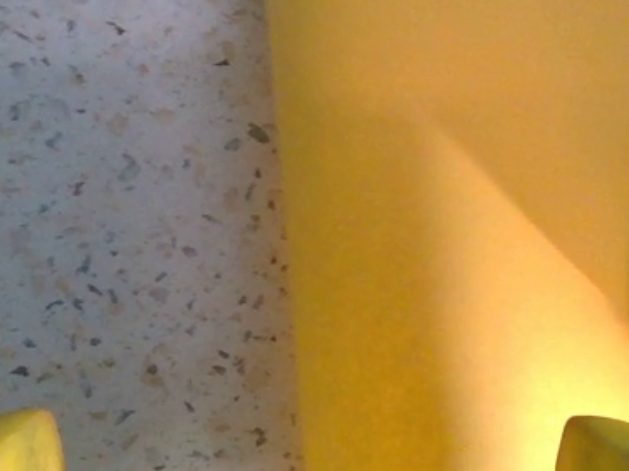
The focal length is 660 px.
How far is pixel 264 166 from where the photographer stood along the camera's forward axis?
134 millimetres

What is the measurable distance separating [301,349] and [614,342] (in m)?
0.054

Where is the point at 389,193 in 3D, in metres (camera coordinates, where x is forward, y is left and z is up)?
(0.098, -0.011, 0.006)

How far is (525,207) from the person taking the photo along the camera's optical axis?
0.341 feet

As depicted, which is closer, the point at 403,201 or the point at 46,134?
the point at 403,201

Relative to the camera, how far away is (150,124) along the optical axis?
0.413 feet

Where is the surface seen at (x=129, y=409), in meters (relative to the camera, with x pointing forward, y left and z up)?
(0.122, 0.035, -0.033)

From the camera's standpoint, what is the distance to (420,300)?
0.099m

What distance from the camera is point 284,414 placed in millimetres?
133

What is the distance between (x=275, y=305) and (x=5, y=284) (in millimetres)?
51

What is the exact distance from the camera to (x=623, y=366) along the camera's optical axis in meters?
0.114

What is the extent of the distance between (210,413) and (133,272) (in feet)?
0.103

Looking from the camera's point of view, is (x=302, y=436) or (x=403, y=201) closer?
(x=403, y=201)

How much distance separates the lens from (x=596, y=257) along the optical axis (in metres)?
0.111

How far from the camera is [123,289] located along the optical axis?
0.123m

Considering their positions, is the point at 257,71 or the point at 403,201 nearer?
the point at 403,201

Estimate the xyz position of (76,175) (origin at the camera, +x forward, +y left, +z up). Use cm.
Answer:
(12.1, 4.5, 1.1)

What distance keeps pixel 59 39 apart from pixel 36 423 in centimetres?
7.1

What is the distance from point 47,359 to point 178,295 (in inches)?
1.03

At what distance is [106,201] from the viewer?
0.401 ft
